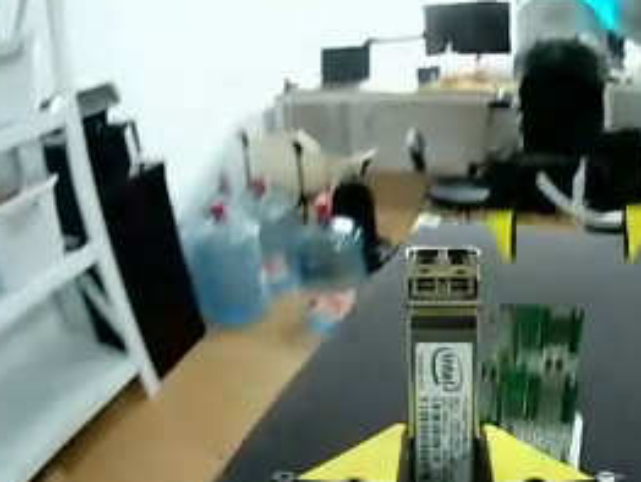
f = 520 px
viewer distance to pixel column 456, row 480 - 0.10 meters.
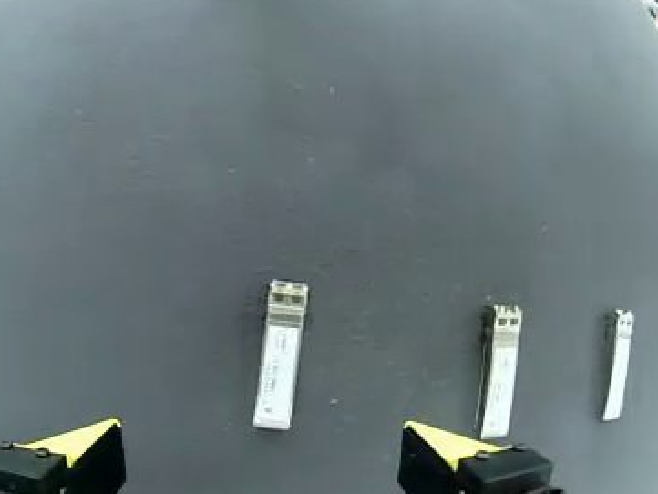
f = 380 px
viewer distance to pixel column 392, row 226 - 0.16 meters.
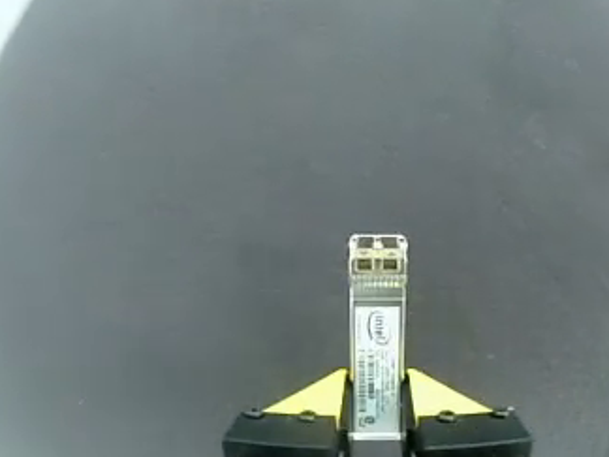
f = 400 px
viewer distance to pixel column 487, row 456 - 0.06 meters.
